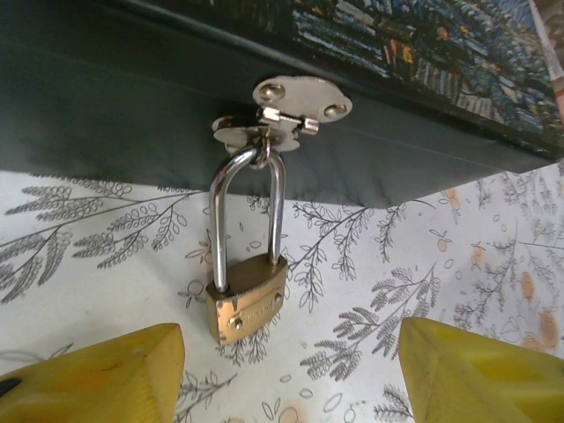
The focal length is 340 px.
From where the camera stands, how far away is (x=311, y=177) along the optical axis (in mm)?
129

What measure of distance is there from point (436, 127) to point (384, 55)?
25 millimetres

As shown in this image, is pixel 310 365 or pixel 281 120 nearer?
pixel 281 120

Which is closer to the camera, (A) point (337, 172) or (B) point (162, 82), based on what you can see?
(B) point (162, 82)

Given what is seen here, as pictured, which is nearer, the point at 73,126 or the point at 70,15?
the point at 70,15

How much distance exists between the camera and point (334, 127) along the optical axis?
0.087 metres

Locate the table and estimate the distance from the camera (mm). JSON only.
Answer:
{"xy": [97, 282], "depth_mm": 111}

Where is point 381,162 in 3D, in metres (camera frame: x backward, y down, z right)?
(-0.118, -0.017, 0.033)

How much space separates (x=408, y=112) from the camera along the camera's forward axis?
8.1 cm

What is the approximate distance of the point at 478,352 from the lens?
0.233 feet

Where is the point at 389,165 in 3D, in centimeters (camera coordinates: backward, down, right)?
(-12.2, -1.7, 3.7)

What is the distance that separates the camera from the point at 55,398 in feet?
0.194

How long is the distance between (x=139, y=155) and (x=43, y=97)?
0.032 metres

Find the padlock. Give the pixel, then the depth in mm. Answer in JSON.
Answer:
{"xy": [248, 305], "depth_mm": 113}

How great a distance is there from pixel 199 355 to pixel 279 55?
10.5 centimetres

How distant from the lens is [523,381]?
0.061m

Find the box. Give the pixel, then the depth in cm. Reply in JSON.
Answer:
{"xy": [123, 97], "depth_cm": 7.2}

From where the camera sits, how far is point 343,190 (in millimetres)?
150

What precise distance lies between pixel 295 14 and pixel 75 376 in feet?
0.279

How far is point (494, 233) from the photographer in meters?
0.253
